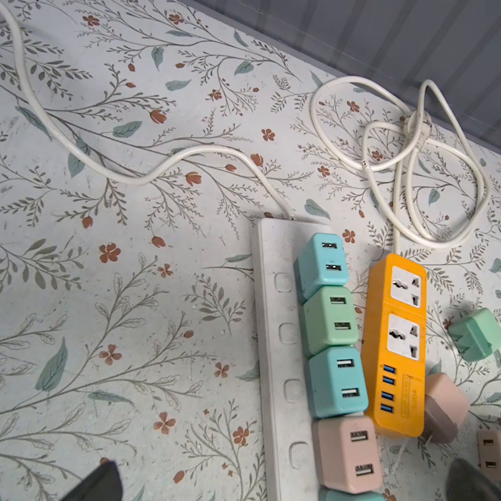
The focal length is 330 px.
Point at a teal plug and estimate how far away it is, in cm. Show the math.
Location: (478, 337)
Edge pixels: (457, 347), (498, 324)
Size in the image = sqrt((498 - 457)^2 + (347 - 324)^2) = 47 px
Physical size ≈ 5.0 cm
Depth = focal length * physical size / size in the image = 330 * 5.0 / 47 = 35.1 cm
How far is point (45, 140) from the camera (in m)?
0.285
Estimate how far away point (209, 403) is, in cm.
25.6
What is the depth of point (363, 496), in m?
0.204
